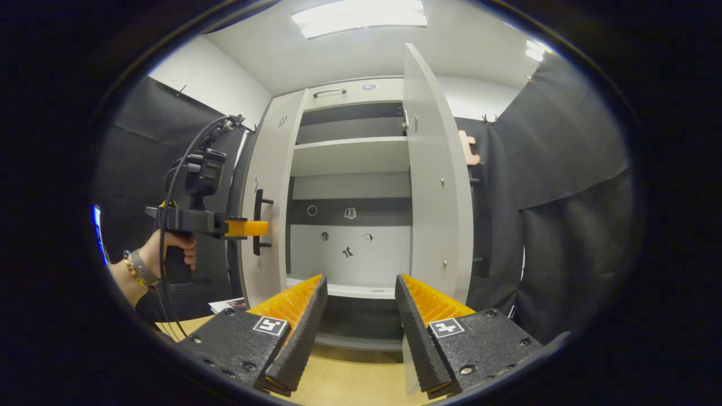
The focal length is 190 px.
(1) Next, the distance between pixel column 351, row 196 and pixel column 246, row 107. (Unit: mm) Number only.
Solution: 1360
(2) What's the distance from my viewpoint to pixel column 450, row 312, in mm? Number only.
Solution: 80
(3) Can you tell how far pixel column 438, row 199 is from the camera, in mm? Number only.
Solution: 207
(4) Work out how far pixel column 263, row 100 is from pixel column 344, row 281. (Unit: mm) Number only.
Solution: 1887
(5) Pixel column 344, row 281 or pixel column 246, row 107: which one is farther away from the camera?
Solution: pixel column 246, row 107
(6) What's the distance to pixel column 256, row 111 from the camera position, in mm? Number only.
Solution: 1196
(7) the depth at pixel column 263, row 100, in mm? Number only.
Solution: 1282
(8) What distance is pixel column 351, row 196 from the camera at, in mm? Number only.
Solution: 728
